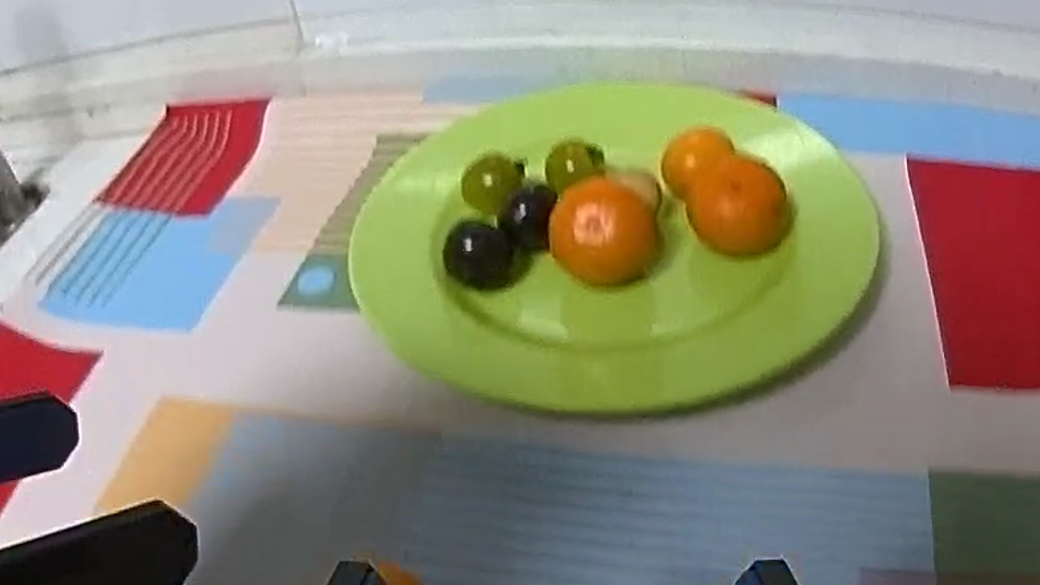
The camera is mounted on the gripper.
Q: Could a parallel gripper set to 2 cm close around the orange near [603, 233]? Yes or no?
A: no
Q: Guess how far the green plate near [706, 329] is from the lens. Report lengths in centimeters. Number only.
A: 29.3
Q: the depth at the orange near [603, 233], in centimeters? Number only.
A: 29.9
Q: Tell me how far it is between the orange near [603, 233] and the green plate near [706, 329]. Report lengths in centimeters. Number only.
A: 5.2
